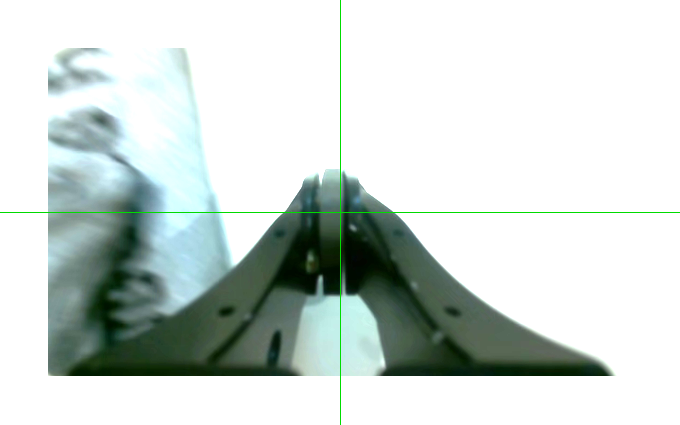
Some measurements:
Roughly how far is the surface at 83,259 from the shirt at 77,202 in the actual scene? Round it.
The distance separating the surface at 83,259 and the shirt at 77,202 is roughly 0.03 meters.
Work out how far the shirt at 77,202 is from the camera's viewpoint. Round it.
The camera sees the shirt at 77,202 at a depth of 0.16 meters.
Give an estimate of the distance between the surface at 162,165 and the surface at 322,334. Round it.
As the crow flies, the surface at 162,165 to the surface at 322,334 is 0.14 meters.
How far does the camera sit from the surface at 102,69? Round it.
The surface at 102,69 is at a depth of 0.16 meters.
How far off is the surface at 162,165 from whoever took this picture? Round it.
The distance between the camera and the surface at 162,165 comes out to 0.17 meters.
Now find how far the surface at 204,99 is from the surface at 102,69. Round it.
A string stretched from the surface at 102,69 to the surface at 204,99 would measure 0.05 meters.
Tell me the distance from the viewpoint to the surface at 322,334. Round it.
Measured from the camera, the surface at 322,334 is 0.19 meters away.
